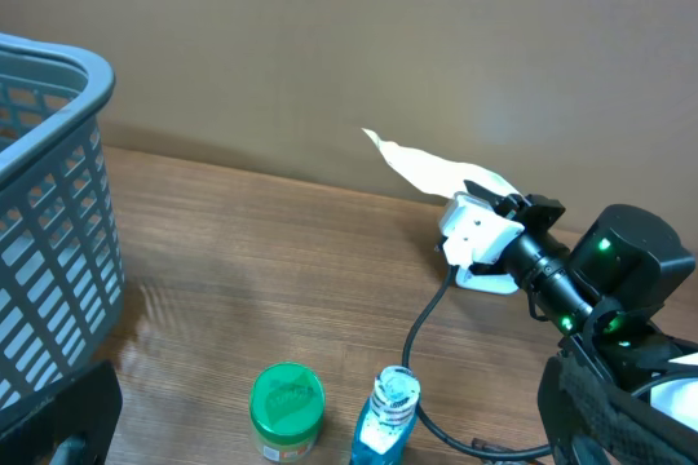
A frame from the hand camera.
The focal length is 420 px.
Input: Along the approach direction, how far is the grey basket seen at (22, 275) past the fingertips? Answer in centimeters.
Output: 18.1
Input: After a 10 cm push forward along its pointing axis, is the end effector still shy of the jar?
Output: yes
Input: Where does the grey basket sit, left or right, with respect to the gripper?
Output: left
Input: Left or right of the claw is the jar?
Output: left
